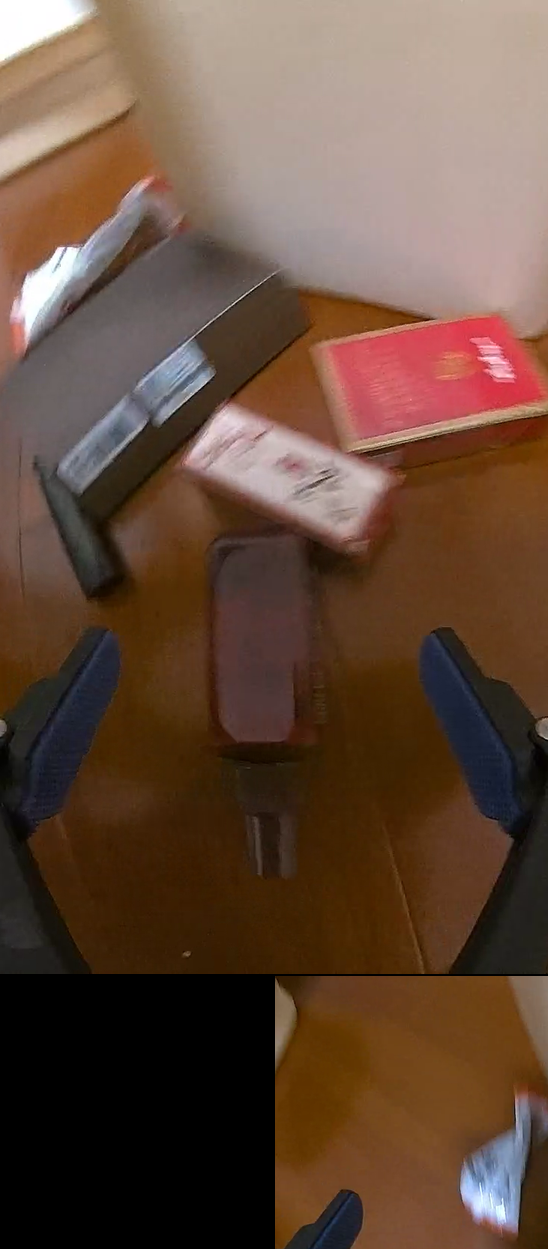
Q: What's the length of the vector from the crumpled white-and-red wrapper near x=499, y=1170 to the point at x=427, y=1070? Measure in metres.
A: 0.158 m
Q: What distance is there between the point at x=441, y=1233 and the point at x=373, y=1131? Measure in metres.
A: 0.151 m
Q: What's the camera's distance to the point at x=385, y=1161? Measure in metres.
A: 0.365 m
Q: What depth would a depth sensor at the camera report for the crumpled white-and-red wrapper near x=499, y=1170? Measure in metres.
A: 0.282 m
